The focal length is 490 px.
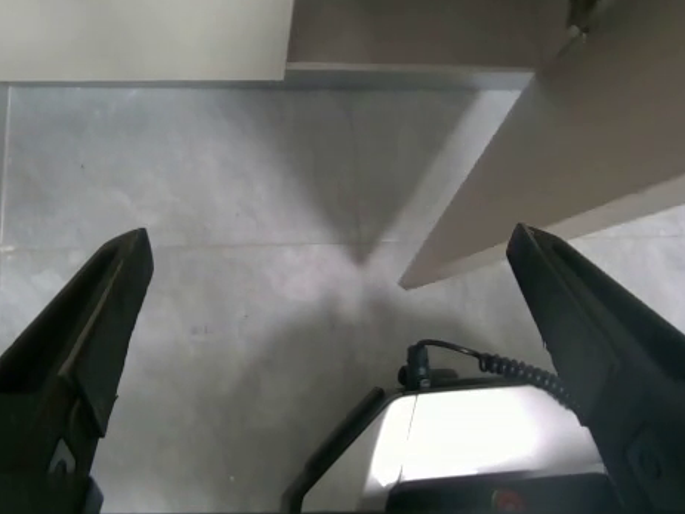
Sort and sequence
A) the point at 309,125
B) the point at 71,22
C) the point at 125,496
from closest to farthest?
the point at 71,22 < the point at 125,496 < the point at 309,125

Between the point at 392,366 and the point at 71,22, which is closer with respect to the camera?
the point at 71,22

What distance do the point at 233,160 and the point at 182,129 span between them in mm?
99

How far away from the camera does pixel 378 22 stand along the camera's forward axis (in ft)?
2.43

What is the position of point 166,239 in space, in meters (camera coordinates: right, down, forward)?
(-0.286, -0.030, 0.757)

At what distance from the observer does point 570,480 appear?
55.2cm

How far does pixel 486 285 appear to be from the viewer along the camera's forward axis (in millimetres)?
837

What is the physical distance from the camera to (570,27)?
0.68m

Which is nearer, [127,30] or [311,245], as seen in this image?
[127,30]

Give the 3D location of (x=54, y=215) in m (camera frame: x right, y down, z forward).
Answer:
(-0.463, -0.067, 0.730)

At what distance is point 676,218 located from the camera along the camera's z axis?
94.0cm

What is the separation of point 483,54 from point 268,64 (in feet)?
1.10

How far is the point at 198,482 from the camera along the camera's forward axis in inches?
27.97

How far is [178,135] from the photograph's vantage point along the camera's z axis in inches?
30.92

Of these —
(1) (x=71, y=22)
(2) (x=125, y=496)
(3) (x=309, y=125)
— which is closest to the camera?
(1) (x=71, y=22)

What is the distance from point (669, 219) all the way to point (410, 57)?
0.58m

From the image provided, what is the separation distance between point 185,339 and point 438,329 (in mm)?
411

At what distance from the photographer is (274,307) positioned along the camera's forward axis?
0.77 metres

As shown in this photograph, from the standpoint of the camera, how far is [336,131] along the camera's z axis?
83.8 centimetres

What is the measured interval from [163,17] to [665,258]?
0.91 m

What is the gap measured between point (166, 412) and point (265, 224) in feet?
1.10

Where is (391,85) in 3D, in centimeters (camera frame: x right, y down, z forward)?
(8.3, -30.1, 85.7)

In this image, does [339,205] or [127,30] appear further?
[339,205]
